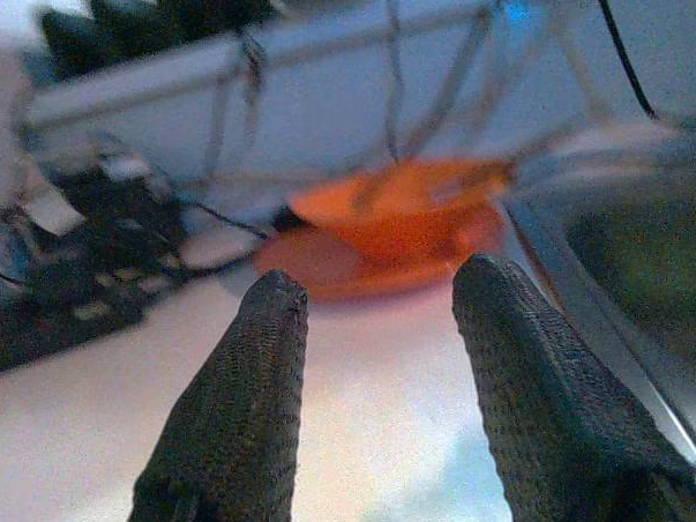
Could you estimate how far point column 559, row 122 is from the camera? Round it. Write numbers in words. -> Fifty-three centimetres.
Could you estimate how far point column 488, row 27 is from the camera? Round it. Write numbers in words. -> Forty-nine centimetres.
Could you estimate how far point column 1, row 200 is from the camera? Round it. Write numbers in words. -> Fifty-nine centimetres.
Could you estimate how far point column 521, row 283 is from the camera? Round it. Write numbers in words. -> Eight centimetres.
